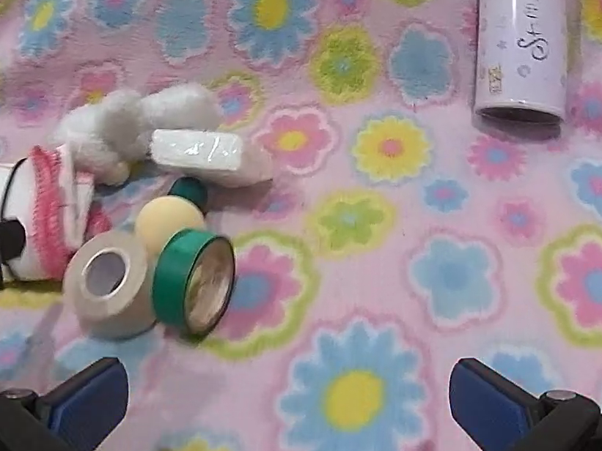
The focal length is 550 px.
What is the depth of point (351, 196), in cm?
32.3
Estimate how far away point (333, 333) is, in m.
0.250
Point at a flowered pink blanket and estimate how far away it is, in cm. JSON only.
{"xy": [426, 217], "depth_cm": 30.2}
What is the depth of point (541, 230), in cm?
28.3
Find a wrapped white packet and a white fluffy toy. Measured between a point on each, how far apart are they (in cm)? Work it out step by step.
Wrapped white packet: at (199, 151), depth ≈ 30.0 cm
White fluffy toy: at (133, 118), depth ≈ 31.5 cm
Difference in the image plane ≈ 5.0 cm
Depth difference = 31.5 - 30.0 = 1.5 cm
Total distance = sqrt(difference in the image plane^2 + depth difference^2) = sqrt(5.0^2 + 1.5^2) = 5.2 cm
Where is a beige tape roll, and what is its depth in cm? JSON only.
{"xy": [111, 283], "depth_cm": 25.6}
